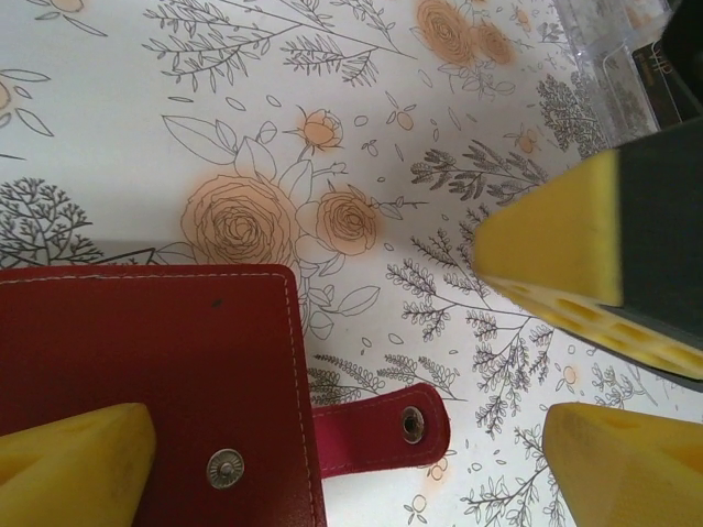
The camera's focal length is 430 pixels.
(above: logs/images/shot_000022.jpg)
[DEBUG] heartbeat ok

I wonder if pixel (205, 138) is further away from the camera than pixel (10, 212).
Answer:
yes
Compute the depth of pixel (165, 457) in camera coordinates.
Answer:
9.7 cm
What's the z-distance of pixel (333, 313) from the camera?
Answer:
15.3 cm
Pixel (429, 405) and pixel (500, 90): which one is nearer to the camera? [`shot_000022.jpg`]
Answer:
pixel (429, 405)
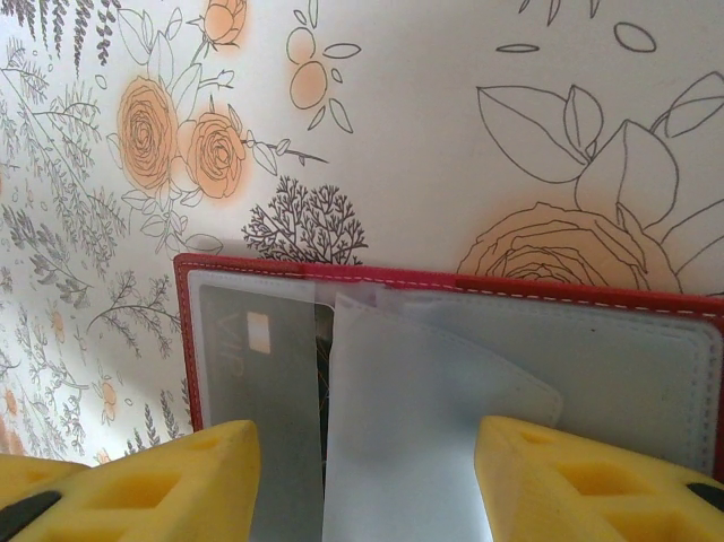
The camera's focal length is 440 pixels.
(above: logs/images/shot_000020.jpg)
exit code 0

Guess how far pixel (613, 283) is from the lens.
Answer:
7.9 cm
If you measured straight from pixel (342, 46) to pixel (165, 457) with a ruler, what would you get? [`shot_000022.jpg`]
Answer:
17.4 cm
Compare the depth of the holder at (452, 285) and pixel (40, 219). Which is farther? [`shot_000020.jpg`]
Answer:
pixel (40, 219)
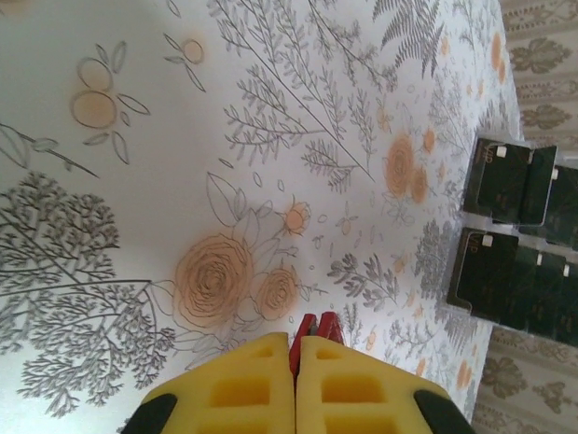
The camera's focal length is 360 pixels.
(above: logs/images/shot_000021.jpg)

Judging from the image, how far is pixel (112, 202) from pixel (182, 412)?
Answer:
8.0 cm
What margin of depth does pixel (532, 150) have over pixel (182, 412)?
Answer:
32.5 cm
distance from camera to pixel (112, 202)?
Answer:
11.6 cm
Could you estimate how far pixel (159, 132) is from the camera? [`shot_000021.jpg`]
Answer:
12.5 cm
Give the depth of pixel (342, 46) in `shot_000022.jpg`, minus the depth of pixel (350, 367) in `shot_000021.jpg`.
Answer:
11.9 cm
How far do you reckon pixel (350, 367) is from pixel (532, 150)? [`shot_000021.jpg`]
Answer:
40.6 cm
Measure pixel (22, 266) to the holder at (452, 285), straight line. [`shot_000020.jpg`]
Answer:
27.4 cm
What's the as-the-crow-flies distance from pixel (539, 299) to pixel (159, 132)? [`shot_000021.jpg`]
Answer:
40.3 cm
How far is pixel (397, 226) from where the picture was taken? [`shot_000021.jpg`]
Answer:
27.7 cm
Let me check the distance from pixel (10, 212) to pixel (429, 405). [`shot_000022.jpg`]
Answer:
12.0 cm
